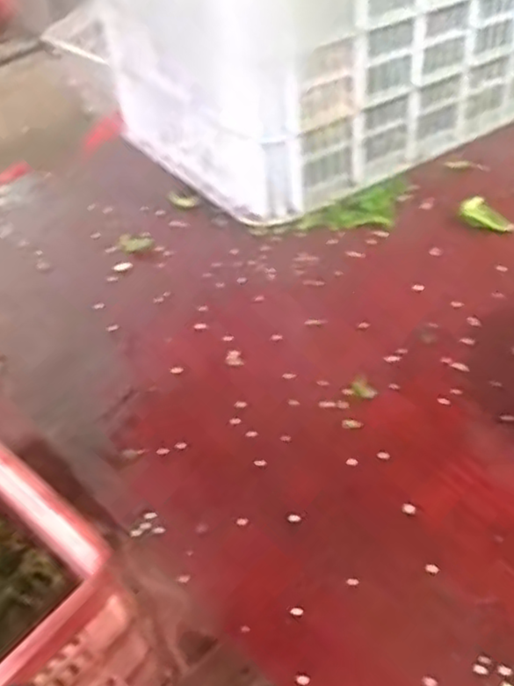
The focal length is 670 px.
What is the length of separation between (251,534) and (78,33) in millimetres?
1676

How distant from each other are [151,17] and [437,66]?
31.5 centimetres

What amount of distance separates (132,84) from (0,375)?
0.438 metres

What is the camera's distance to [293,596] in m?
0.410

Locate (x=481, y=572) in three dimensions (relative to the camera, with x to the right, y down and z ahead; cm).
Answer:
(13.8, 14.1, 40.7)

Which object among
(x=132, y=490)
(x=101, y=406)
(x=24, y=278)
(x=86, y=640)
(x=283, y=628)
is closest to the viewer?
(x=283, y=628)

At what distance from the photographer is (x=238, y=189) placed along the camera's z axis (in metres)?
0.718

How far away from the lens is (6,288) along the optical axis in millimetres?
666

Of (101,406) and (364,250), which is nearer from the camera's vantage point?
(101,406)

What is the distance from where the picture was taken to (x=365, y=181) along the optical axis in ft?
2.443

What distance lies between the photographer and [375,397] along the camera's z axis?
51.5cm

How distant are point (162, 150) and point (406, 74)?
11.88 inches

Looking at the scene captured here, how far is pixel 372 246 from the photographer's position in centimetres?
67.0

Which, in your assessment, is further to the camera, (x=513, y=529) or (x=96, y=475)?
(x=96, y=475)

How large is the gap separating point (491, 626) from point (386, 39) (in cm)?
55.4

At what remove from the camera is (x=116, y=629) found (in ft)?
2.106

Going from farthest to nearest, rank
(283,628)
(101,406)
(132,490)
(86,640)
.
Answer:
(86,640), (101,406), (132,490), (283,628)

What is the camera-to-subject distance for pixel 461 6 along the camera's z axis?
2.389ft

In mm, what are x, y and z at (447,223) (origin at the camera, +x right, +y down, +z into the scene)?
(201, -125, 699)

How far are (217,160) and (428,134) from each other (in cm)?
25.4

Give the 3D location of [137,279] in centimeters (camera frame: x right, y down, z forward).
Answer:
(-11.6, -6.2, 66.4)

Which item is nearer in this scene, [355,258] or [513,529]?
[513,529]

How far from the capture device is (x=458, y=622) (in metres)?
0.389
